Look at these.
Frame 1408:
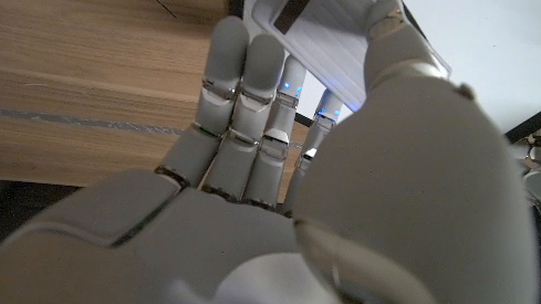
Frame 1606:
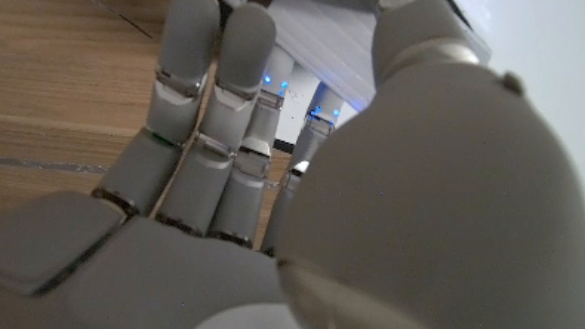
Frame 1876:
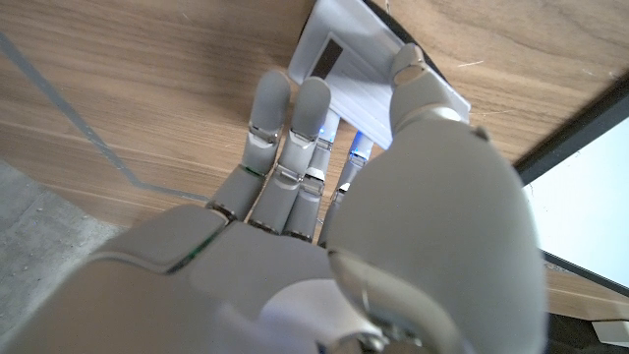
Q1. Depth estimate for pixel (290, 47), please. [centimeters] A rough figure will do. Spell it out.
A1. Fifteen centimetres

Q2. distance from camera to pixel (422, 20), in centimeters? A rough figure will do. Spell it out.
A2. Twelve centimetres

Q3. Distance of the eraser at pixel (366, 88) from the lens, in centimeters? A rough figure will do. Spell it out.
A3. Twelve centimetres

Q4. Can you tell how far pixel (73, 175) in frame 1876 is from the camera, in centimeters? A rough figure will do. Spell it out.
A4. Thirty-five centimetres

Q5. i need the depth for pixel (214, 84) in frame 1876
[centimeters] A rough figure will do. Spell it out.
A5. Eighteen centimetres

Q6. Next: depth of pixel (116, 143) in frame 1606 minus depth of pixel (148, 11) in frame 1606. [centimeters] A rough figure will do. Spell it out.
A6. Eleven centimetres

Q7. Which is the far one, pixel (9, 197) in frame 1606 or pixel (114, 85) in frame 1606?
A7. Pixel (9, 197) in frame 1606

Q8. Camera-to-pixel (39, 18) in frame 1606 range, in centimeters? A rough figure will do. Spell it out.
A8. Nineteen centimetres

